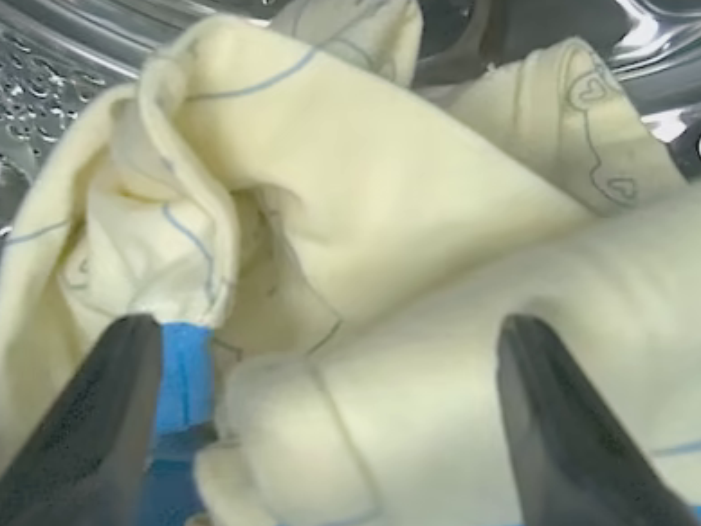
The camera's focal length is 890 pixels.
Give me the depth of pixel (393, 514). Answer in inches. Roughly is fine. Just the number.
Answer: 5
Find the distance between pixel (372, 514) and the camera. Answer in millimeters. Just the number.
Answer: 127
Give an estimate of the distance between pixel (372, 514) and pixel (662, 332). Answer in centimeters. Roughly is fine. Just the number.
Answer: 5
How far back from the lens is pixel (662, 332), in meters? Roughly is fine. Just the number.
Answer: 0.13
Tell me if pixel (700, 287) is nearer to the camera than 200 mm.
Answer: yes
